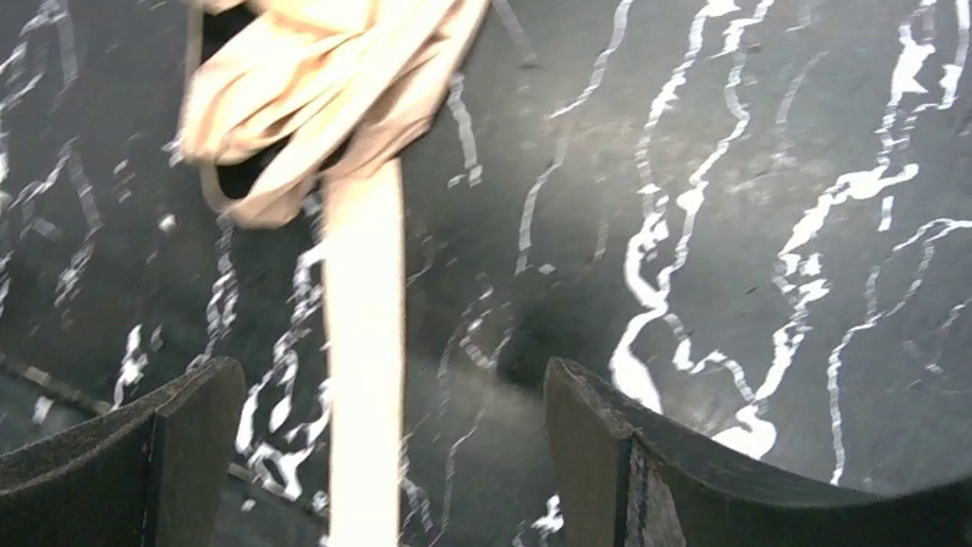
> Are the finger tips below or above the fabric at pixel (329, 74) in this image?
The finger tips appear below the fabric at pixel (329, 74) in the image.
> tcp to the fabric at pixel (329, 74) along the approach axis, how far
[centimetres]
Looks like 11.5 cm.
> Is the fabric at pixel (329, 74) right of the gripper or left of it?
Left, I think.
